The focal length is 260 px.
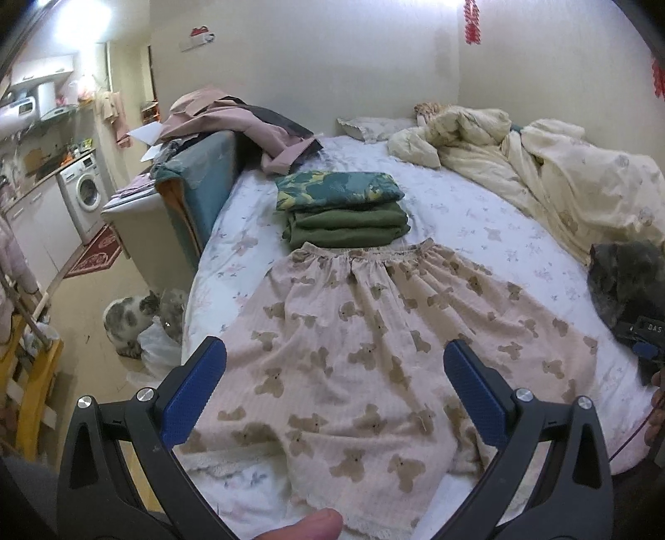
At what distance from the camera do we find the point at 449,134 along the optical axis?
0.909 metres

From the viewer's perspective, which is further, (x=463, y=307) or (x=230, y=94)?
(x=230, y=94)

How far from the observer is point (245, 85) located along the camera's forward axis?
1.180 meters

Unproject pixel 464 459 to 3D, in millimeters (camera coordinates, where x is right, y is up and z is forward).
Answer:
(144, -211, 193)

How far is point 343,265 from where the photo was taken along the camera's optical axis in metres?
0.465

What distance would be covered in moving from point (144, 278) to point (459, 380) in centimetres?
105.0

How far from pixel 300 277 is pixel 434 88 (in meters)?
1.715

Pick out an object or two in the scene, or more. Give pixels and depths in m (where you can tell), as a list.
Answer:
- floral bed sheet [491,233]: 0.545 m
- teal box [200,175]: 0.481 m
- cat [133,320]: 0.720 m
- cream duvet [561,166]

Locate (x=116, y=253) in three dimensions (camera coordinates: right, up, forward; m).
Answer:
(-1.629, 0.099, 1.420)

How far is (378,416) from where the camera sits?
0.836ft

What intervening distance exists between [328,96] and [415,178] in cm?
95.2

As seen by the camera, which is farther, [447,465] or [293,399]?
[293,399]

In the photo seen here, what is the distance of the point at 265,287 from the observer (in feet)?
1.386

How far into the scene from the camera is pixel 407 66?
4.075ft

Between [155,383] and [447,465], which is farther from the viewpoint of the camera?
[155,383]

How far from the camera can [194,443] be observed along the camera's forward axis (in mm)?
193

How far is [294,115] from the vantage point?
136.4 cm

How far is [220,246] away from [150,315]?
0.512 metres
